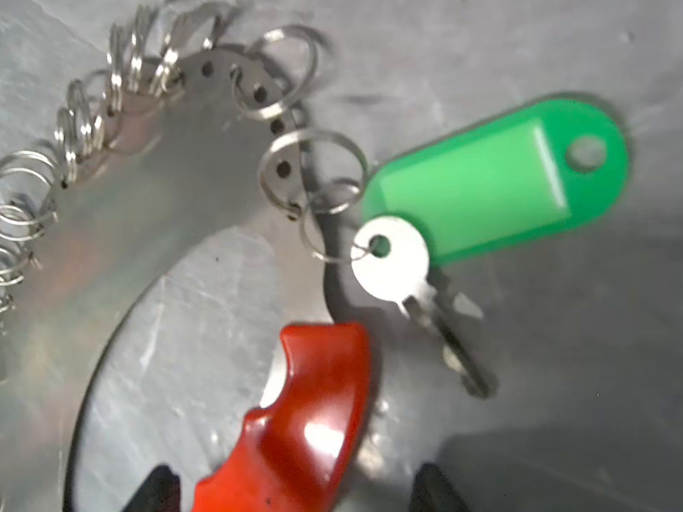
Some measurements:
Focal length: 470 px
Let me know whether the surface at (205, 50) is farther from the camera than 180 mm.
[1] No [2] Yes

1

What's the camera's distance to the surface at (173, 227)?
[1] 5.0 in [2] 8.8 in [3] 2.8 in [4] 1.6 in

1

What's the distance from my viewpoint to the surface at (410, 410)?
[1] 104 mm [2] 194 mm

1

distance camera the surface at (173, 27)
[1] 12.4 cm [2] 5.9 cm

1

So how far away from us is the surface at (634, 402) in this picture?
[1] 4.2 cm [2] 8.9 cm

2

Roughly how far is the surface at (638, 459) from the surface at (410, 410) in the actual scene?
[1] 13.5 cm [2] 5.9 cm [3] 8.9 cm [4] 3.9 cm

4

